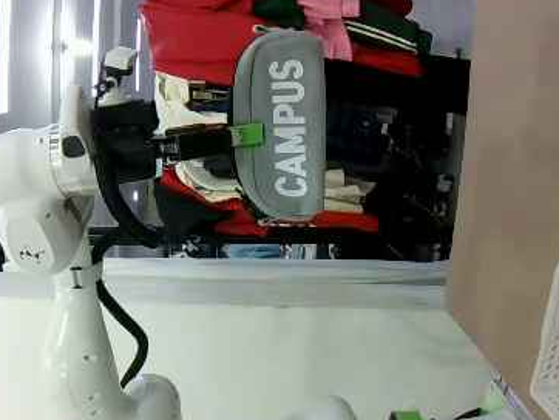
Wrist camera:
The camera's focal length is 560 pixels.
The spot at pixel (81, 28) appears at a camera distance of 4.24 meters.
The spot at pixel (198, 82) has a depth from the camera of 1.82 meters.
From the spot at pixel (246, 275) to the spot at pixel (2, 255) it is 1.03 meters.
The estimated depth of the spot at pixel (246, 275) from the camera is 2.21 meters.
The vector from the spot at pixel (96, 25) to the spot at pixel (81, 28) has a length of 0.42 meters.
